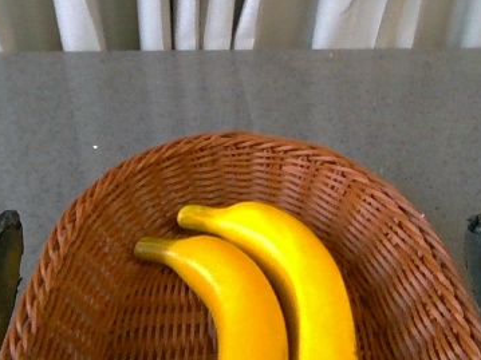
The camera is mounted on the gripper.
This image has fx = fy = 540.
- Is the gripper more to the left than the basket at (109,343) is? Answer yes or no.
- No
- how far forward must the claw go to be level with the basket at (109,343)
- Roughly 13.2 cm.
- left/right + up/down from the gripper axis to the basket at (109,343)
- 6.3 cm to the left, 21.5 cm down.
